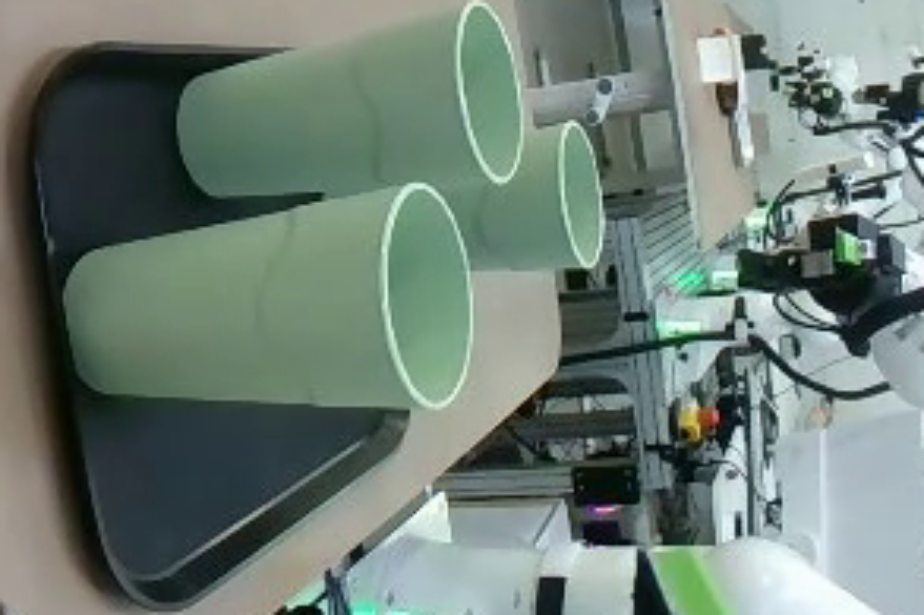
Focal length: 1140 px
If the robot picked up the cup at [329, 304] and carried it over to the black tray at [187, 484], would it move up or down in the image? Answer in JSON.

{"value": "down"}

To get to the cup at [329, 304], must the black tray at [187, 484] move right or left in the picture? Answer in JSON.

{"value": "right"}

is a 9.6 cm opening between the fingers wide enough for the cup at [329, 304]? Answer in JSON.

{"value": true}

